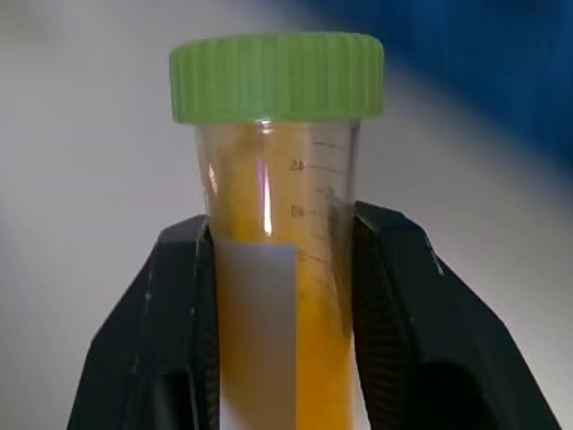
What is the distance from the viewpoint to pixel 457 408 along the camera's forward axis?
6.7 centimetres

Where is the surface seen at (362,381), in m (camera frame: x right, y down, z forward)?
(0.011, 0.025, 0.089)

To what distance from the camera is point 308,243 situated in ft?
0.28

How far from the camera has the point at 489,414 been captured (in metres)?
0.06

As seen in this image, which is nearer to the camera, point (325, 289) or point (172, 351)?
point (172, 351)

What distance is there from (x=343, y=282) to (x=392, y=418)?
0.02 m

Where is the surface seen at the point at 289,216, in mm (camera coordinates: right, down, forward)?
(0, 0, 85)

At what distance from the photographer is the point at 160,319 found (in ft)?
0.23

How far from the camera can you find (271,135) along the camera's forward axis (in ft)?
0.27

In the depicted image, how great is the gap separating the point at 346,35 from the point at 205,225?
0.117 ft

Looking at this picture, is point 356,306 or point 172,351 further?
point 356,306

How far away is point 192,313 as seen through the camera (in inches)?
2.75

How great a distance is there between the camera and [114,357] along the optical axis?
0.07 metres

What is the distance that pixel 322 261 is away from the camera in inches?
3.49
